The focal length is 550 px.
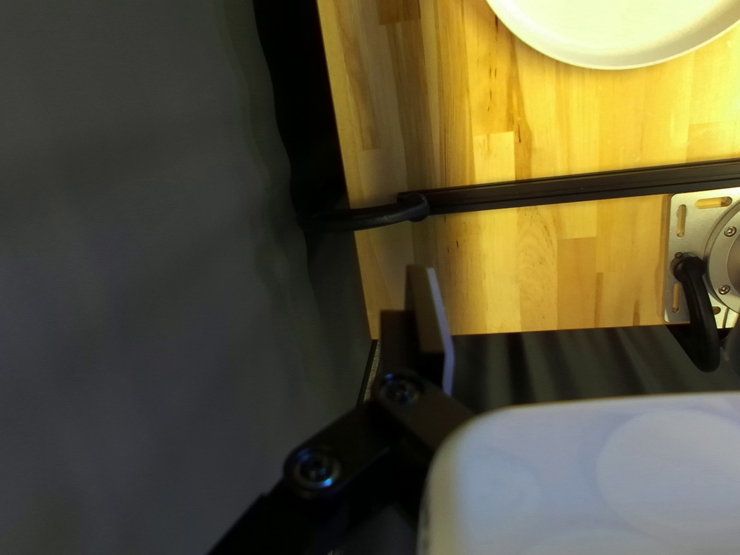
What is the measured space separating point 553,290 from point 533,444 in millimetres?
489

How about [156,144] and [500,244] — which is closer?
[156,144]

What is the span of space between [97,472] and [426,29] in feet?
1.328

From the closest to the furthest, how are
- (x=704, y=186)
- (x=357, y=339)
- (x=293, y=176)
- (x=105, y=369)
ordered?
(x=105, y=369) < (x=704, y=186) < (x=293, y=176) < (x=357, y=339)

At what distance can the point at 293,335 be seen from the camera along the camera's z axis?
0.599 metres

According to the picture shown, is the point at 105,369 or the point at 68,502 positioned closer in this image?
the point at 68,502

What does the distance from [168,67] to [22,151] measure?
166 mm

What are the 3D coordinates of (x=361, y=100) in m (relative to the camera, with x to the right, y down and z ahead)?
(-0.008, -0.156, 0.485)

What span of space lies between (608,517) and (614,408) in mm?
19

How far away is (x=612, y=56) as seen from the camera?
435 mm

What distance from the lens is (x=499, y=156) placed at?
0.487m

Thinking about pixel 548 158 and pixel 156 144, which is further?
pixel 548 158

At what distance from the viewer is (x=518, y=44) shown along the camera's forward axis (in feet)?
1.474

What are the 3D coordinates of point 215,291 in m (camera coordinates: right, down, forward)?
(-0.130, 0.012, 0.455)

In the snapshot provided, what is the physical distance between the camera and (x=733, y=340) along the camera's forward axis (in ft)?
0.498

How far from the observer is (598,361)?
0.559 m

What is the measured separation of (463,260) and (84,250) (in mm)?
337

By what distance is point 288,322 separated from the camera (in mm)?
590

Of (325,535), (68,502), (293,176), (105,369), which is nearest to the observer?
(325,535)

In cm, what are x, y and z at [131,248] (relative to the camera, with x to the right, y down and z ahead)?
(-15.9, -1.9, 36.0)

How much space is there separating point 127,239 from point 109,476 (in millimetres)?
149

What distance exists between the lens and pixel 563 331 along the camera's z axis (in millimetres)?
559

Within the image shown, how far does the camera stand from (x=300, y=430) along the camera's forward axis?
0.591m
